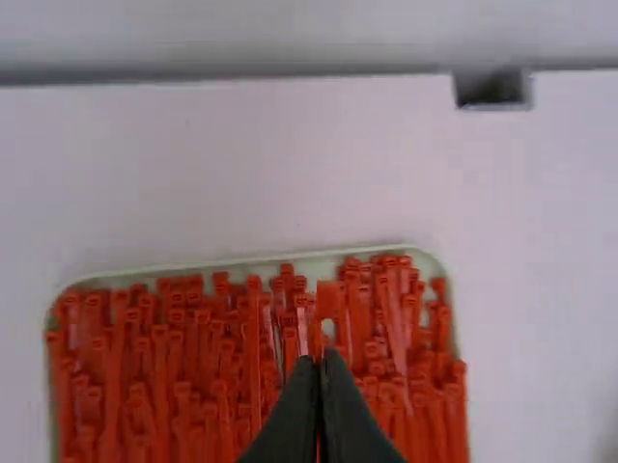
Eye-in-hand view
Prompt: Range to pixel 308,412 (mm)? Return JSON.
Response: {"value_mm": 65}

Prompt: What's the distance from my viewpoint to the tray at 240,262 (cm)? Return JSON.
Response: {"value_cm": 24.9}

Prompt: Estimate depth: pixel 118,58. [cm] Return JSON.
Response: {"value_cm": 25.9}

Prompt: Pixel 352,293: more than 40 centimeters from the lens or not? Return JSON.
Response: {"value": false}

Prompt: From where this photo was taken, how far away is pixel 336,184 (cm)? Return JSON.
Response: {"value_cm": 27.1}

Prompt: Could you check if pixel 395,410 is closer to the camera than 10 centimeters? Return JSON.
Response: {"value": false}

